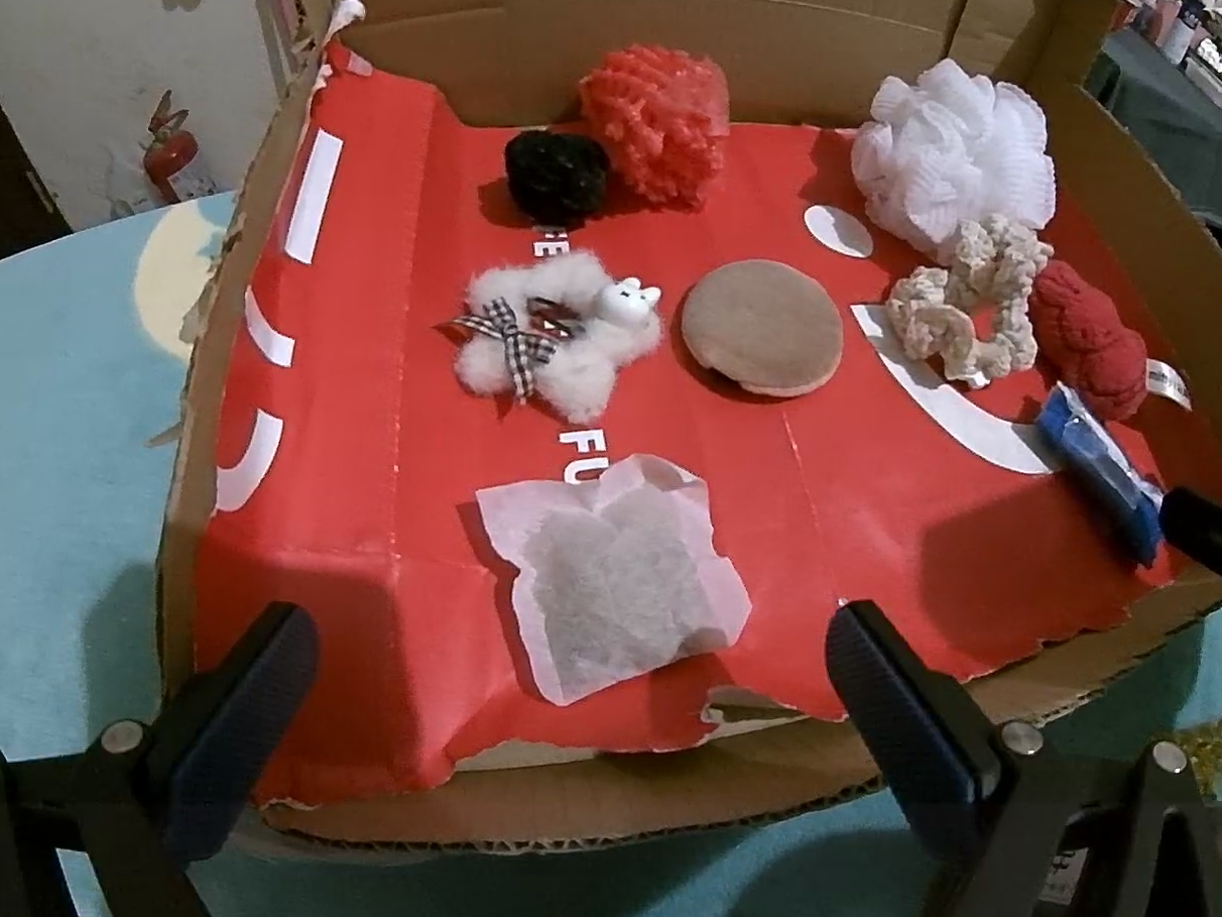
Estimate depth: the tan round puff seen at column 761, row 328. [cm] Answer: 18.6 cm
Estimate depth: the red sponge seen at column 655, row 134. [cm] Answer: 18.8 cm
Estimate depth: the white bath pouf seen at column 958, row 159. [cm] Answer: 18.3 cm
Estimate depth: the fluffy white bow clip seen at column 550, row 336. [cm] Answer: 17.8 cm
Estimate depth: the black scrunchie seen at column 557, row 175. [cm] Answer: 19.5 cm
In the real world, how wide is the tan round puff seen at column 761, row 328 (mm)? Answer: 53 mm
